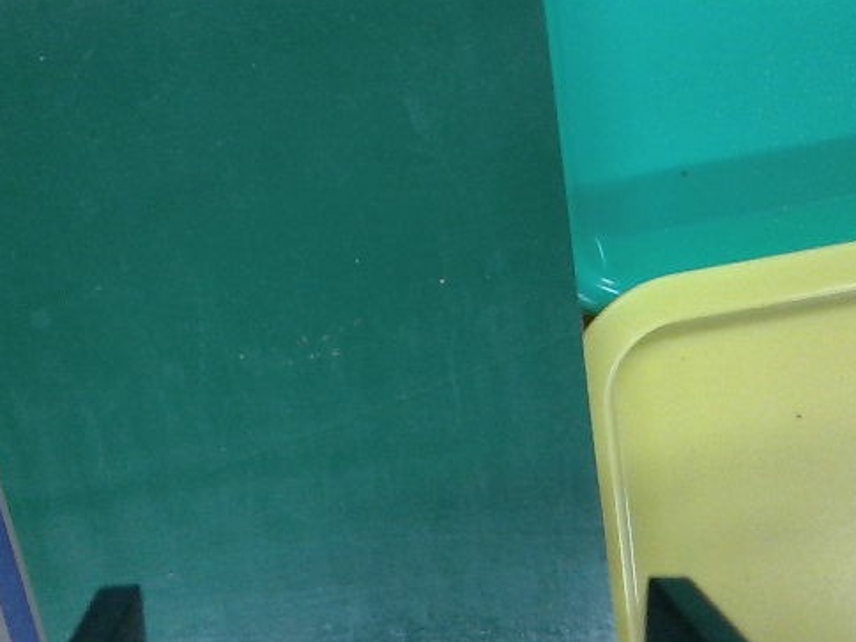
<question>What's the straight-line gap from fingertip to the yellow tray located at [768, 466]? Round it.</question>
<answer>Approximately 7 in.</answer>
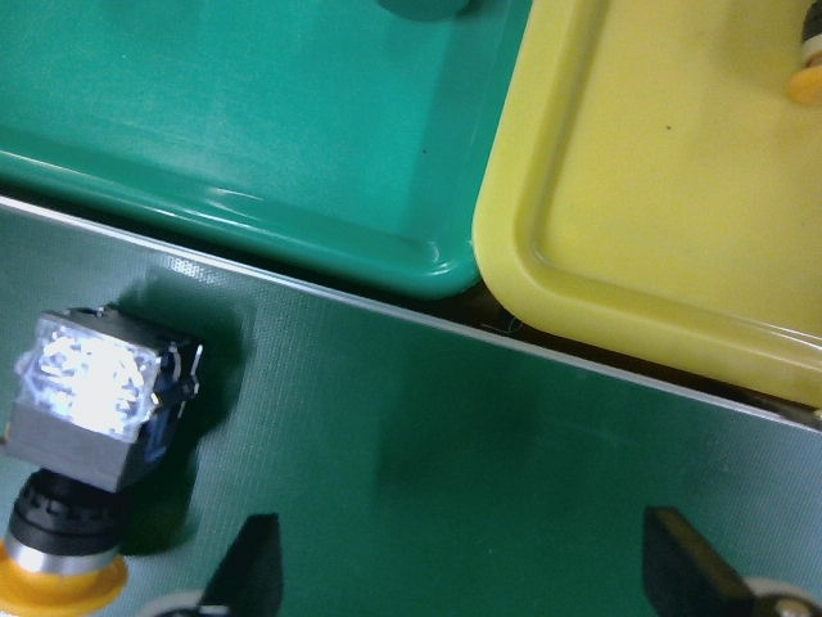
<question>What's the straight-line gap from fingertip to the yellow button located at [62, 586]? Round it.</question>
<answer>Approximately 4 in.</answer>
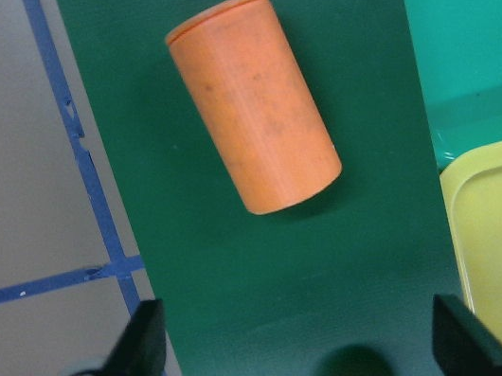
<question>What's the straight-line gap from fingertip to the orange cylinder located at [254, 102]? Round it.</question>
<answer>Approximately 3 in.</answer>
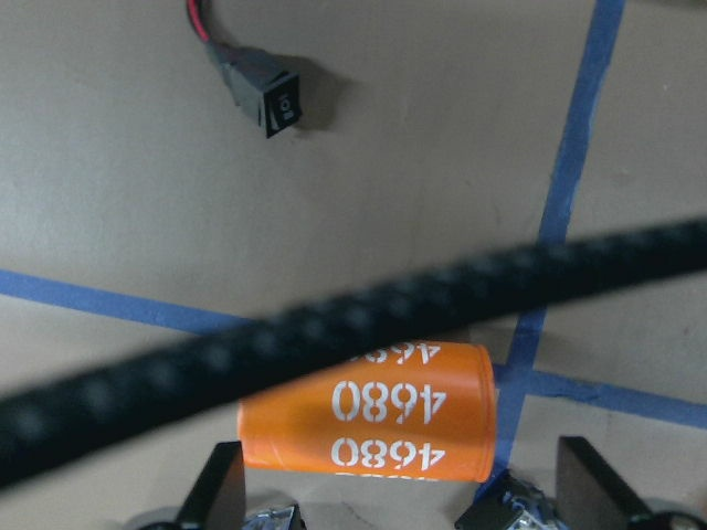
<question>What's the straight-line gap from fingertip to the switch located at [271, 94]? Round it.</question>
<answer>Approximately 5 in.</answer>
